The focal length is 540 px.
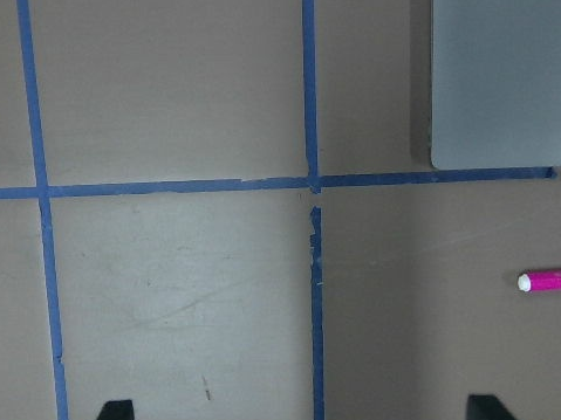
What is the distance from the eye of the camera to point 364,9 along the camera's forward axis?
17.97 inches

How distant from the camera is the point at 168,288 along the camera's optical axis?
0.490m

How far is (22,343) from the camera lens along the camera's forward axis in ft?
1.625

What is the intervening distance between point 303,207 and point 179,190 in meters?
0.111

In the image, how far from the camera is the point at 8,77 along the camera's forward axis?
460 millimetres

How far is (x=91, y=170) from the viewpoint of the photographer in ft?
1.553

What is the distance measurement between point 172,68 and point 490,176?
288 mm

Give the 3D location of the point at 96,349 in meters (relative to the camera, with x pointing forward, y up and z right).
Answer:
(0.497, -0.130, -0.171)

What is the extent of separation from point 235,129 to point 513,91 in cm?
23.2

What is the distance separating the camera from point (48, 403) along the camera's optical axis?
504 mm

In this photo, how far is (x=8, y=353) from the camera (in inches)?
19.55

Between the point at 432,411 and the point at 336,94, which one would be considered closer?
the point at 336,94

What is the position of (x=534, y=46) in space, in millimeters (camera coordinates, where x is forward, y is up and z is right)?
(453, 133, 206)

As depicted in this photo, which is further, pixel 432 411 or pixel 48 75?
pixel 432 411

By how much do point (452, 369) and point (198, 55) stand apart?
1.183 feet

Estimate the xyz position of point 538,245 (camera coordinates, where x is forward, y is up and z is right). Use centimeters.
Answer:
(48.7, -3.1, 22.5)

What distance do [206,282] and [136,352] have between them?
9.5cm

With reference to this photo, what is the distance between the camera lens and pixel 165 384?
50.3 cm

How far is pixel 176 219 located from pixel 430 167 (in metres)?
0.227

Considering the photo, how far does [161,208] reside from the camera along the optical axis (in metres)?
0.479

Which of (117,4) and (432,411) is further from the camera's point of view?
(432,411)
